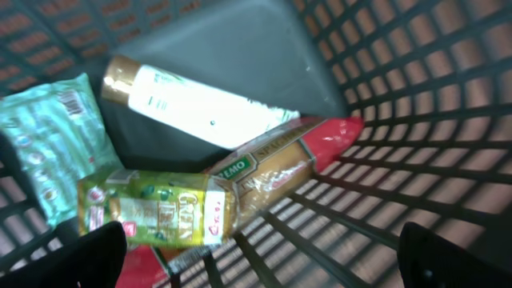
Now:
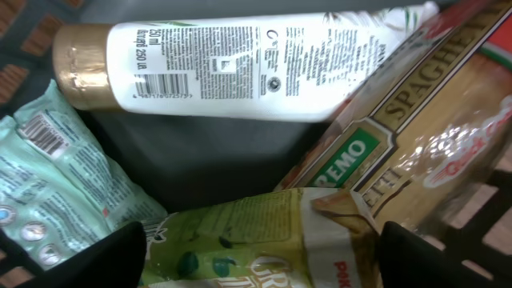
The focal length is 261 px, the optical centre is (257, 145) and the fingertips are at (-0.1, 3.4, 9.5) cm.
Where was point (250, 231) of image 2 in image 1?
[183, 183]
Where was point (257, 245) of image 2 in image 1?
[185, 188]
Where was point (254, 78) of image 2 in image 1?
[205, 116]
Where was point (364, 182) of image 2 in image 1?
[239, 181]
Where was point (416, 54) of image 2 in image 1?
[279, 132]
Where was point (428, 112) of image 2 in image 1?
[273, 158]
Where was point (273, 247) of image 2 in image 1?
[192, 191]
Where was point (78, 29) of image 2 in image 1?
[124, 60]
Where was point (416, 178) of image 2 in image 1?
[260, 184]
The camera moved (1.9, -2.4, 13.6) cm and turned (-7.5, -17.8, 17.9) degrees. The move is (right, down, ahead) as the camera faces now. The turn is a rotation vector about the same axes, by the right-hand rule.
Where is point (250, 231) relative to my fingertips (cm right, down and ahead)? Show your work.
Match in image 1: (183, 183)
Lens distortion: small
Corrected for the turn = (183, 183) rotated by (7.5, 17.8, -17.9) degrees = (274, 156)
Shift in y = 156 - 231 = -75 px
Pixels from centre = 156 - 145 = 11 px
Depth = (focal length * move down - pixels from centre * move ahead) / shift = (261 * (-2.4) - 11 * 13.6) / (-75) = (-626.4 - 149.6) / (-75) = -776 / (-75) = 10.3 cm
Right of the camera = (x - centre x) * depth / focal length = (250 - 257) * 10.3 / 261 = -0.3 cm
Down from the camera = (y - centre y) * depth / focal length = (231 - 145) * 10.3 / 261 = 3.4 cm
From the fingertips = (right, down, depth) - fingertips = (-0.3, 3.4, 10.3) - (-0.1, 3.4, 9.5) = (-0.2, 0.0, 0.8) cm
Between the fingers? maybe
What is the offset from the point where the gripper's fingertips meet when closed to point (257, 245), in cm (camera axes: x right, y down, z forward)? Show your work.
Match in image 1: (185, 188)
Lens distortion: small
Corrected for the turn = (185, 188) rotated by (7.5, 17.8, -17.9) degrees = (278, 160)
Shift in y = 160 - 245 = -85 px
Pixels from centre = 160 - 145 = 15 px
Depth = (focal length * move down - pixels from centre * move ahead) / shift = (261 * (-2.4) - 15 * 13.6) / (-85) = (-626.4 - 204) / (-85) = -830.4 / (-85) = 9.8 cm
Right of the camera = (x - centre x) * depth / focal length = (257 - 257) * 9.8 / 261 = 0.0 cm
Down from the camera = (y - centre y) * depth / focal length = (245 - 145) * 9.8 / 261 = 3.8 cm
From the fingertips = (right, down, depth) - fingertips = (0.0, 3.8, 9.8) - (-0.1, 3.4, 9.5) = (0.1, 0.4, 0.3) cm
Between the fingers? yes
